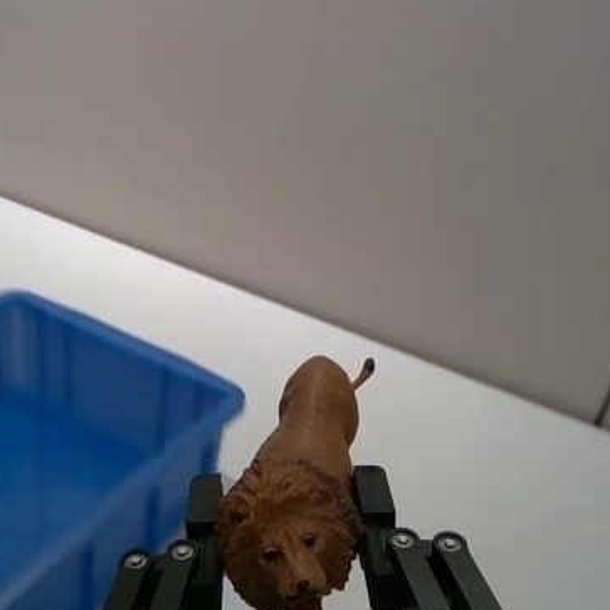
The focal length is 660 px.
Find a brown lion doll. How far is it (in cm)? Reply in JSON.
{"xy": [293, 510], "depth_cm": 14.6}
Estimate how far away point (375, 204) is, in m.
0.543
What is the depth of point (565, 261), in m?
0.489
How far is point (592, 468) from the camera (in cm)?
46.6
